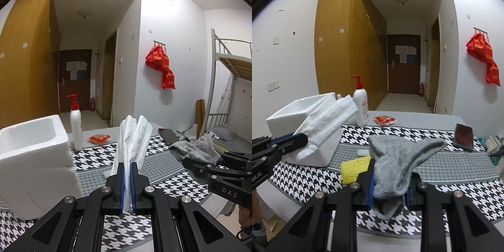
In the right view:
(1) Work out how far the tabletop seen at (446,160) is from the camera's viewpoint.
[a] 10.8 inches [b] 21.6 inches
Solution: a
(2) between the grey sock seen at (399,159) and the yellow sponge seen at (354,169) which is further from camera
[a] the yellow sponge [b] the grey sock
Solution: a
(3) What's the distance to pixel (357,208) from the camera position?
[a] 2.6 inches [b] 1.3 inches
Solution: a
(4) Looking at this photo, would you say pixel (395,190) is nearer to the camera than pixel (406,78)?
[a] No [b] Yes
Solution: b
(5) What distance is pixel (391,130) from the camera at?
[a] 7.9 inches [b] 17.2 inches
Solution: b
